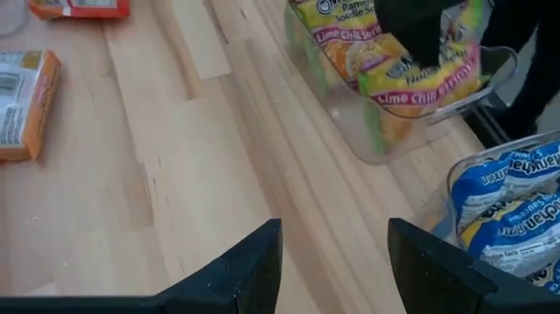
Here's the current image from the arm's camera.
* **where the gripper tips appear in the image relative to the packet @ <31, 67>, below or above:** Below
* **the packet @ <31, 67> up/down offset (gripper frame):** Up: 4.8 cm
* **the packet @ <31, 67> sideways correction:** Left: 31.4 cm
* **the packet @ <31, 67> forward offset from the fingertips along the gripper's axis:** 26.6 cm
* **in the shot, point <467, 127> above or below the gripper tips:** Above
